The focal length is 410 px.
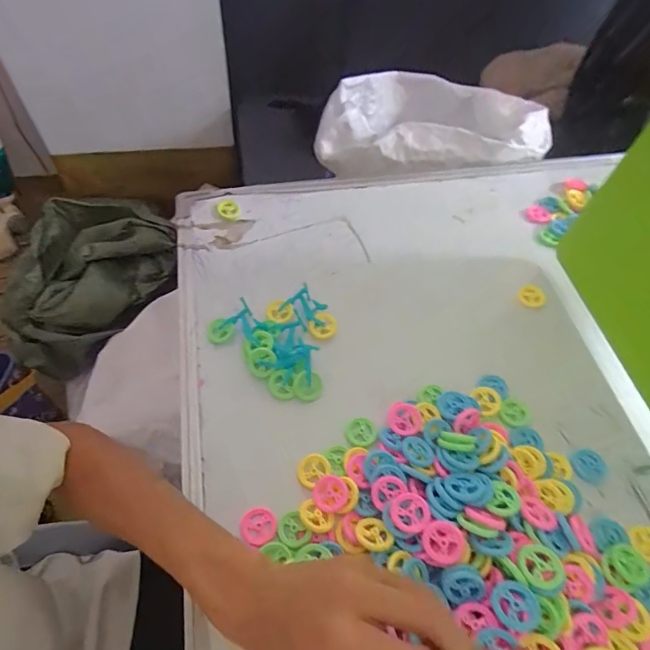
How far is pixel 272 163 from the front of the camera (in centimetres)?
108.9

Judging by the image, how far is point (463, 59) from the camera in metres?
1.463

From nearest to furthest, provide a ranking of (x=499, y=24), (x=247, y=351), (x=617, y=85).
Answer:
(x=247, y=351)
(x=617, y=85)
(x=499, y=24)

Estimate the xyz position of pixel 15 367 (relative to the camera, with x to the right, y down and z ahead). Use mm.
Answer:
(-577, 80, 714)

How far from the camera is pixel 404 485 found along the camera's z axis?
331 millimetres

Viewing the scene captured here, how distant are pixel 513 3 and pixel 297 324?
4.626ft

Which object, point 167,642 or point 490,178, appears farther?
point 490,178

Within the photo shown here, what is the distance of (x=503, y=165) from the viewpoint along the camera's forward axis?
2.098ft

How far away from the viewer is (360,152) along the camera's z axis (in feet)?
2.238

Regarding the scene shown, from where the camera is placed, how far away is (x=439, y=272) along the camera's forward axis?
0.498 meters

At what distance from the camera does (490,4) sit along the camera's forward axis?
132.2cm

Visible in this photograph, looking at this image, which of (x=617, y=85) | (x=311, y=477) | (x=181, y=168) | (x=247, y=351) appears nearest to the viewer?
(x=311, y=477)

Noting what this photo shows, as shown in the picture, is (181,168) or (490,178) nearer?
(490,178)

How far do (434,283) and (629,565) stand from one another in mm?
313

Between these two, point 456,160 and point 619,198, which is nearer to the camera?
point 619,198

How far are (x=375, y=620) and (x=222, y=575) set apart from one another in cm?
10.8

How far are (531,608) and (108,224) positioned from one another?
1.060 m

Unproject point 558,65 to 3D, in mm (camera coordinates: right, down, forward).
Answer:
(585, -650, 1130)

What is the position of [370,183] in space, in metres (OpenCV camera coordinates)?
(0.062, -0.198, 0.599)

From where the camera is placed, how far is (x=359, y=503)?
332 mm

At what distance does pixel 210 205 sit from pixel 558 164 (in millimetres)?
522

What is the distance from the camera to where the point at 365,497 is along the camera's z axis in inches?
13.28

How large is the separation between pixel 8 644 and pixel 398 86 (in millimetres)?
978
